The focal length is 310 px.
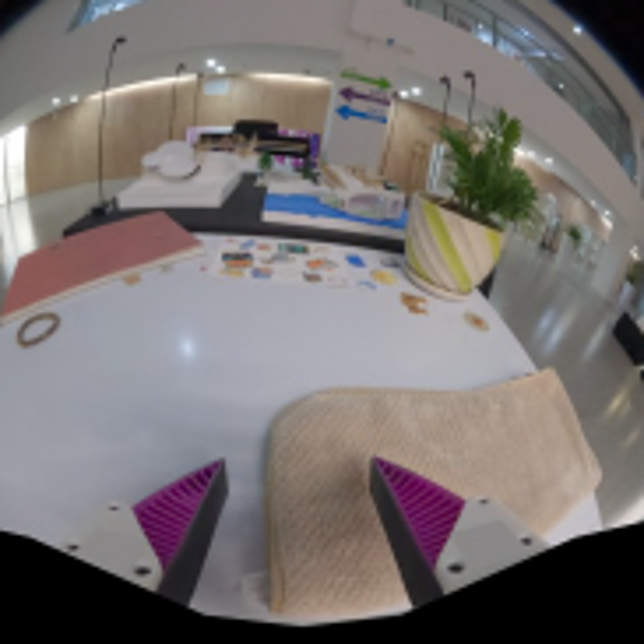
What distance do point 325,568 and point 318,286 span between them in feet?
1.210

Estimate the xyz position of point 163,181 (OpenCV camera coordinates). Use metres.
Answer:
(-0.476, -0.446, 0.786)

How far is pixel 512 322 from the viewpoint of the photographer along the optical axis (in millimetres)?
2344

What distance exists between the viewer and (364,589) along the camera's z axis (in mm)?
134

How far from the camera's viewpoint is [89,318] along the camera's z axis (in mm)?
307

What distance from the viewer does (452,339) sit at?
0.409 m

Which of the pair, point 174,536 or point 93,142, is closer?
point 174,536

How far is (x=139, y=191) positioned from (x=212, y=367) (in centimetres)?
77.1

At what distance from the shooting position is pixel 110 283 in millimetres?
376

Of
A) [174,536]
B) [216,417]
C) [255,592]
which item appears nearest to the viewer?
[174,536]

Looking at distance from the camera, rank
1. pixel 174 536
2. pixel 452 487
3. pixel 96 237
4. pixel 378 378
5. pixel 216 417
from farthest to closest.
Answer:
pixel 96 237 → pixel 378 378 → pixel 216 417 → pixel 452 487 → pixel 174 536

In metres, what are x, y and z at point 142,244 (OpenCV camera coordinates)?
(-0.313, -0.144, 0.467)

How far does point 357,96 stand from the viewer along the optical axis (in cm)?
271.9

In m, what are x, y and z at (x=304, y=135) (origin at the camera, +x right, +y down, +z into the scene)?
(-0.248, -3.215, 4.576)

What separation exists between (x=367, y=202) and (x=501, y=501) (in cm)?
75.8

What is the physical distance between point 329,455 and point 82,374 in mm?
255

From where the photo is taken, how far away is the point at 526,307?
2680mm

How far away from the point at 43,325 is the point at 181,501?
0.360 meters

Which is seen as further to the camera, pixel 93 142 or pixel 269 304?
pixel 93 142

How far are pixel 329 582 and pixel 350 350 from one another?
0.247 metres

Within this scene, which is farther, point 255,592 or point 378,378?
point 378,378

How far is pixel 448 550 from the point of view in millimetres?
68

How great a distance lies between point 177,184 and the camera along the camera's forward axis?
78.3 centimetres
